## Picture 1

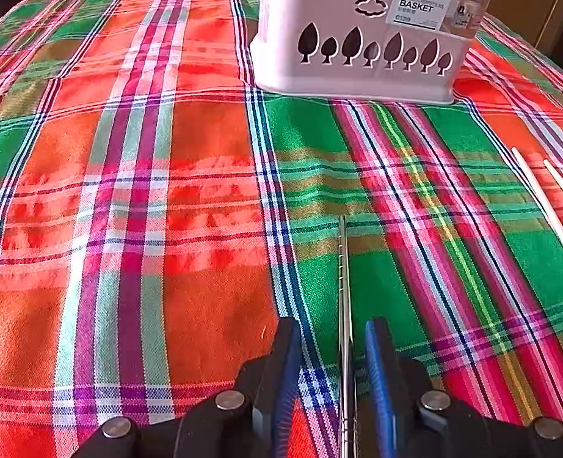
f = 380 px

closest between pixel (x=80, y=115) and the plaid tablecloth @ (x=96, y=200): plaid tablecloth @ (x=96, y=200)
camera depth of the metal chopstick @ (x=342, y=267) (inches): 5.8
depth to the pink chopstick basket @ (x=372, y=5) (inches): 7.4
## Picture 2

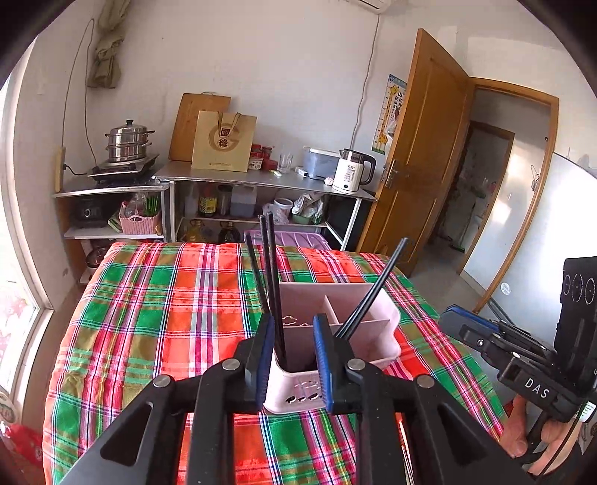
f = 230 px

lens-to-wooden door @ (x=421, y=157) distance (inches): 48.4
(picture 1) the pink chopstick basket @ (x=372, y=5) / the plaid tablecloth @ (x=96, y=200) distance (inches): 7.2
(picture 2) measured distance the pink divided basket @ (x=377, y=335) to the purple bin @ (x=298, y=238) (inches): 49.1
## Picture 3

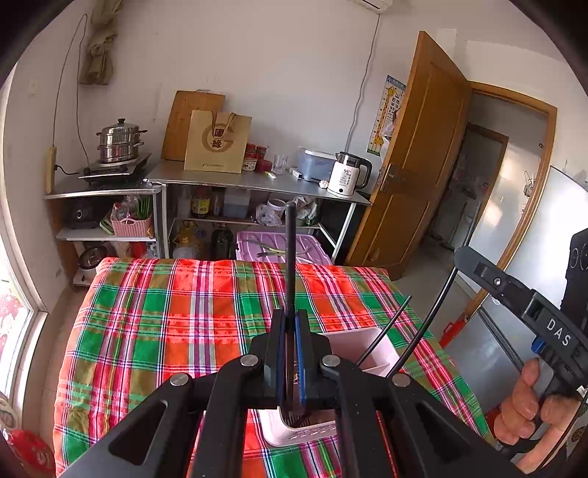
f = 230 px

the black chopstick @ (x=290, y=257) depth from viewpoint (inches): 4.4
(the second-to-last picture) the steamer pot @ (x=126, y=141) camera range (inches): 32.0
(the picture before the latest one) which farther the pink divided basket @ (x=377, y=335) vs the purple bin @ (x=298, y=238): purple bin
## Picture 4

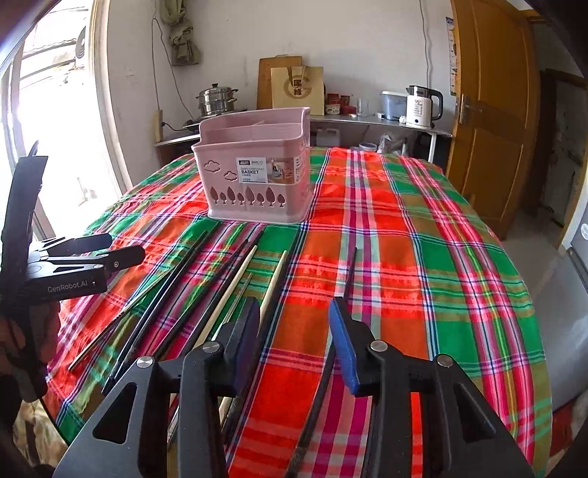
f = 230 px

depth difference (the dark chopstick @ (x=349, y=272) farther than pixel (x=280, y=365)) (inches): 2.6
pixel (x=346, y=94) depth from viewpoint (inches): 50.1
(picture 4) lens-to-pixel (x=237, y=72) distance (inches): 50.7
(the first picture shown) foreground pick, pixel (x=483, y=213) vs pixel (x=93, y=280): pixel (x=93, y=280)
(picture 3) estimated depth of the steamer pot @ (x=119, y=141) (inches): 30.2
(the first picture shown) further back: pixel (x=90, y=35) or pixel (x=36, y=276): pixel (x=90, y=35)
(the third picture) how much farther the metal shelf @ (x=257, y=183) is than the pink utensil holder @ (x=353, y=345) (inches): 31.2
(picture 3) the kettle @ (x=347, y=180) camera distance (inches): 44.6
